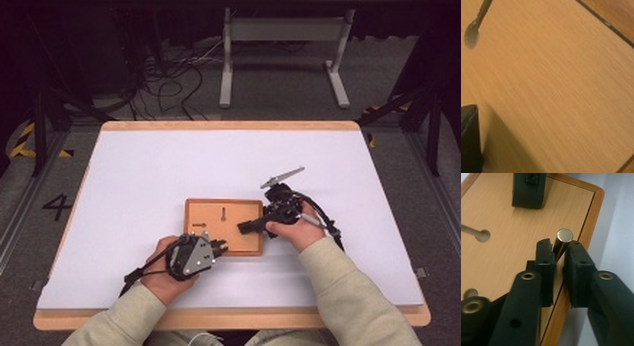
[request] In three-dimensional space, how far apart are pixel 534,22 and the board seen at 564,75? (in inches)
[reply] 1.0
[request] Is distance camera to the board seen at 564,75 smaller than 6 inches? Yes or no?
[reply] yes
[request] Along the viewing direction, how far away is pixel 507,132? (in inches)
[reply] 3.6
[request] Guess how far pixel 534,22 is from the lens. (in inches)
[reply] 4.0
